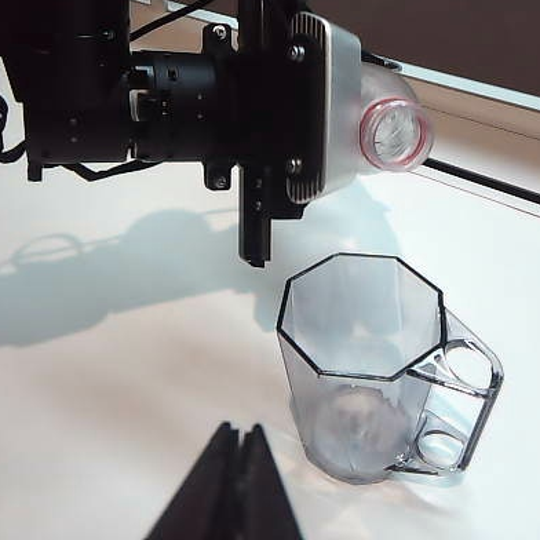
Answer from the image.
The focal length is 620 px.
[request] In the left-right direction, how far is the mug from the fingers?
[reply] 1.7 inches right, roughly.
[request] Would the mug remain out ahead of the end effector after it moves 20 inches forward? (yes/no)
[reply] no
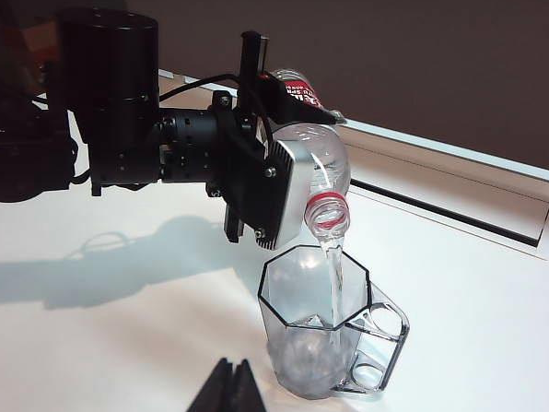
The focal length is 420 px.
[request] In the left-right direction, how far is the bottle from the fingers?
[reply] 1.6 inches right, roughly.
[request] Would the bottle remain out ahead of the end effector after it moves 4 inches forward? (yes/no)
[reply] yes
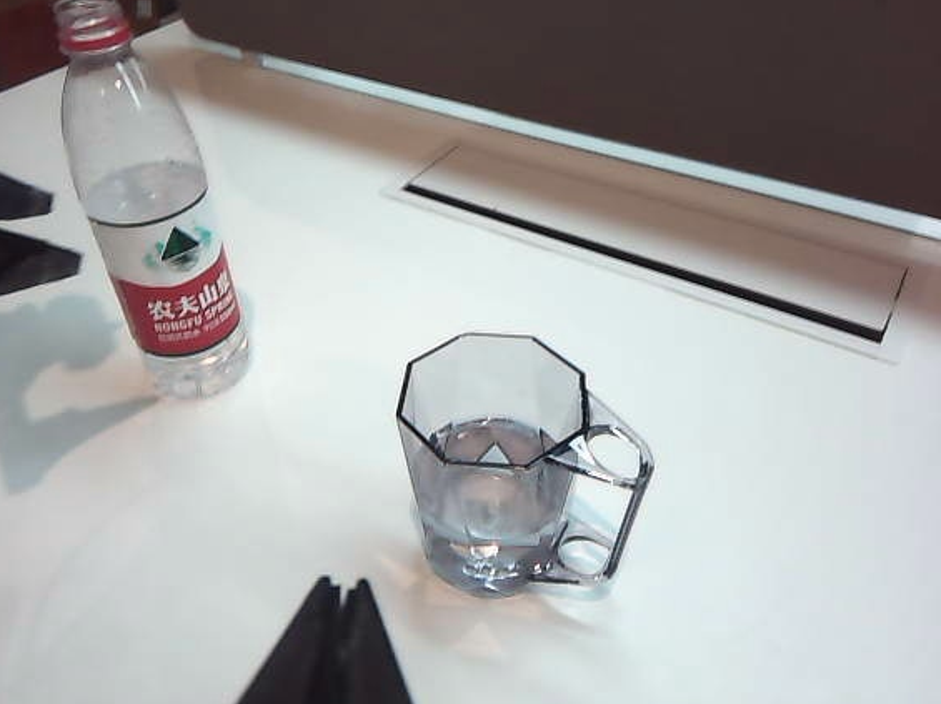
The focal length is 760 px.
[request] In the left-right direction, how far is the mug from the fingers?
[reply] 1.8 inches right, roughly.
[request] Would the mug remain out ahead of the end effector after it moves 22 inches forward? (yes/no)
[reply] no
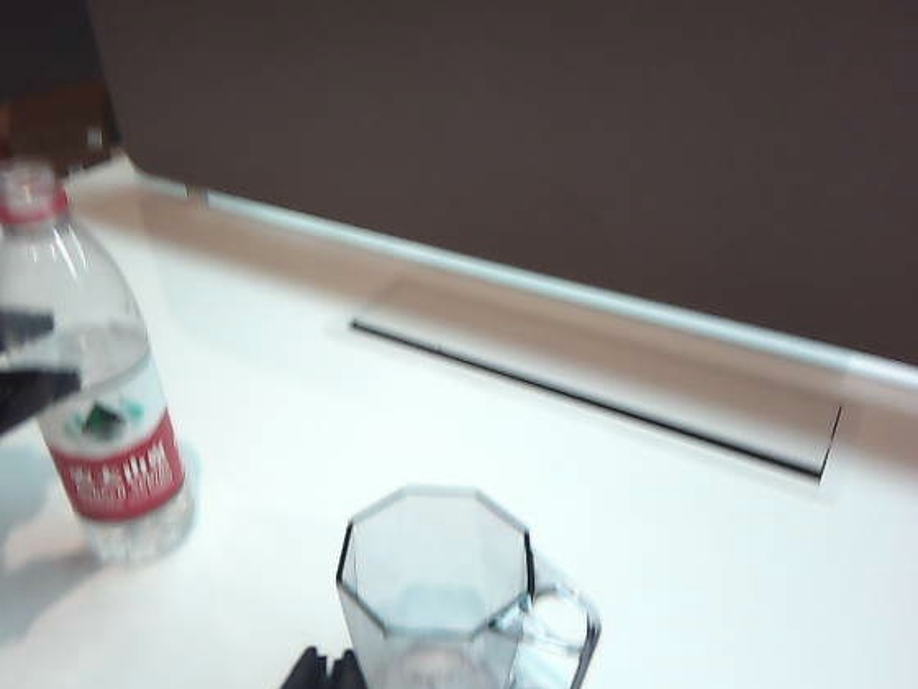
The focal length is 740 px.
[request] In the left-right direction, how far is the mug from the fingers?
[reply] 1.3 inches right, roughly.
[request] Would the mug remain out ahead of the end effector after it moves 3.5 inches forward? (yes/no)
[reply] yes
